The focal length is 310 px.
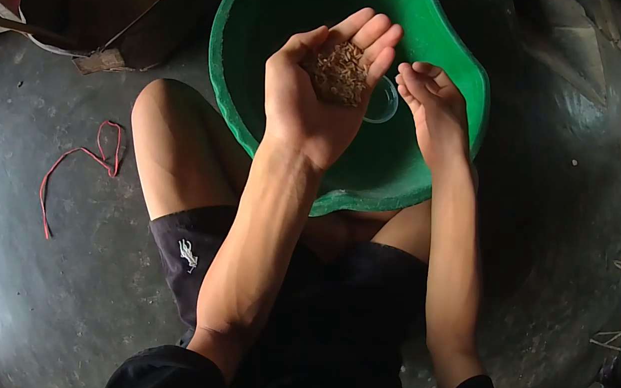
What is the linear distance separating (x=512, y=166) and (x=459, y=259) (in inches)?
20.80

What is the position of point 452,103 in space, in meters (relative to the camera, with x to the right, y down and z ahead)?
(0.163, -0.105, 0.316)

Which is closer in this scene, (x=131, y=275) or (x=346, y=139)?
(x=346, y=139)

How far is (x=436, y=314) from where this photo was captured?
35.1 cm

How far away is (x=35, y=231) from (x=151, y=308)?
0.339m

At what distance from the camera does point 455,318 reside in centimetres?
32.7

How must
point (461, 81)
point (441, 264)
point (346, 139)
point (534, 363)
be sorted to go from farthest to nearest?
point (534, 363) → point (461, 81) → point (441, 264) → point (346, 139)

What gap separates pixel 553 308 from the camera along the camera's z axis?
78.4 cm

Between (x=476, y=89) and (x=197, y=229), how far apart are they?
51.3cm

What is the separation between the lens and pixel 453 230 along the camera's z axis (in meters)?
0.335

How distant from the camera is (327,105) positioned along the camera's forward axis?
0.805 feet

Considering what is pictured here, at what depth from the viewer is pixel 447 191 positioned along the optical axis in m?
0.332

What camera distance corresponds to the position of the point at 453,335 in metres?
0.322

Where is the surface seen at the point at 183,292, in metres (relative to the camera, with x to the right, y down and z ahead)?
(-0.166, 0.128, 0.364)

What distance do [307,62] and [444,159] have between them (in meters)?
0.187

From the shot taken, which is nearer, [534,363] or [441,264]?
[441,264]

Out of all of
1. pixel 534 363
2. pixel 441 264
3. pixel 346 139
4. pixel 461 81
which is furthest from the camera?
pixel 534 363

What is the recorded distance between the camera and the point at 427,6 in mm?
447

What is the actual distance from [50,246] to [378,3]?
2.839ft

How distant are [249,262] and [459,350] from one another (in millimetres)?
273

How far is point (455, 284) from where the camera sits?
0.334 metres

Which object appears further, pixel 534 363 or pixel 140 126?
pixel 534 363

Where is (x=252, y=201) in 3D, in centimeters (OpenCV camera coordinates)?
(-4.9, 0.6, 25.7)
